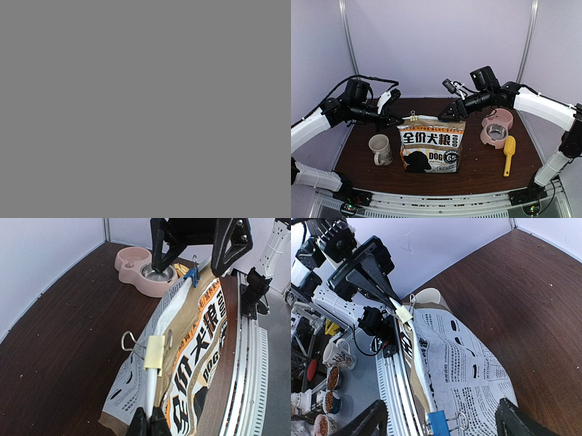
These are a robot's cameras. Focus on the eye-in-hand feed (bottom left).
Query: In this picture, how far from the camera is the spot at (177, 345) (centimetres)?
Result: Its depth is about 13.4 cm.
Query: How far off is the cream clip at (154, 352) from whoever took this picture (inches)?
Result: It's 4.0 in away.
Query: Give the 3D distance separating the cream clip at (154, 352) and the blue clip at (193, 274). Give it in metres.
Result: Close to 0.108 m.
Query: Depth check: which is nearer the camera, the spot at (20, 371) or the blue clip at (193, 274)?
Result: The blue clip at (193, 274), it seems.
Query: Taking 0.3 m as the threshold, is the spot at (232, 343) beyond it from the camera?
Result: yep
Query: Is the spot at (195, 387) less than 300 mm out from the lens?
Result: yep
